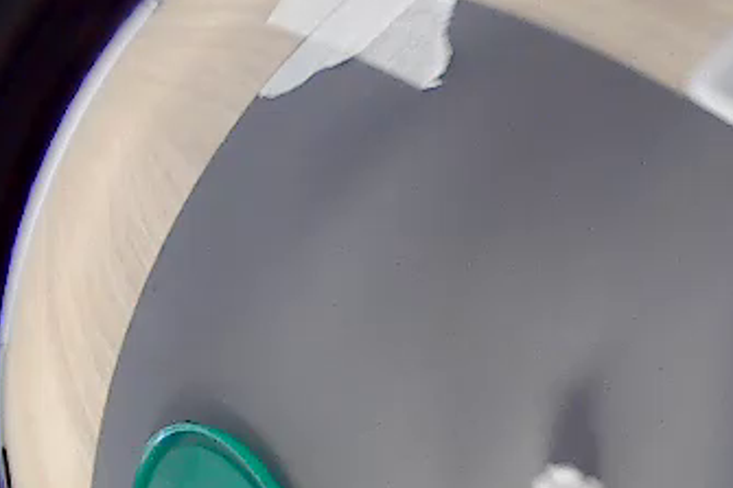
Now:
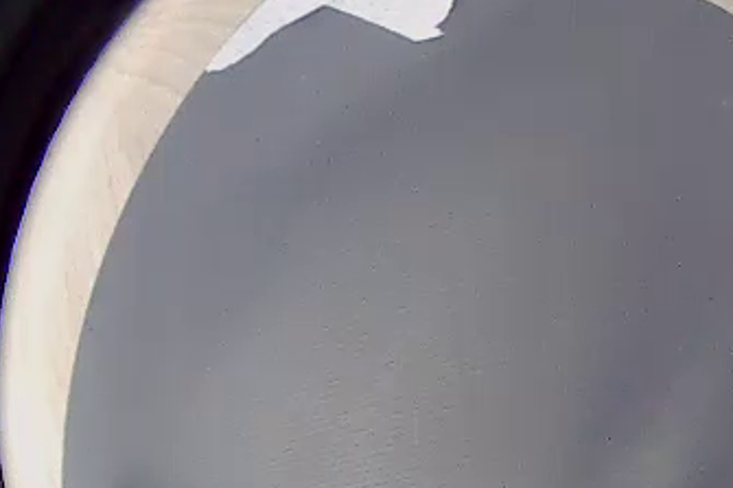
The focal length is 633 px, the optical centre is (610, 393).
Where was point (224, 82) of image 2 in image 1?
[275, 106]
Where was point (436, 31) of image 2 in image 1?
[437, 82]
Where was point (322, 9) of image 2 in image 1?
[352, 60]
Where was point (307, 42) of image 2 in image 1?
[341, 84]
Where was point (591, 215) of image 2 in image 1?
[530, 198]
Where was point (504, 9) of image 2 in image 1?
[479, 69]
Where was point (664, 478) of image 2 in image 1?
[572, 350]
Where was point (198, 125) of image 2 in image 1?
[257, 138]
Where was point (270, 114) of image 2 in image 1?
[320, 135]
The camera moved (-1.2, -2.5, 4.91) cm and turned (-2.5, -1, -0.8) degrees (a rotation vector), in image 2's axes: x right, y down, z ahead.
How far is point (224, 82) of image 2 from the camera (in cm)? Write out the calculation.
Match in image 1: (275, 106)
Lens distortion: too large to triangulate
Depth ~ 8.3 cm
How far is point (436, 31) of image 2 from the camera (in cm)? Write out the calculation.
Match in image 1: (437, 82)
Lens distortion: too large to triangulate
Depth ~ 7.9 cm
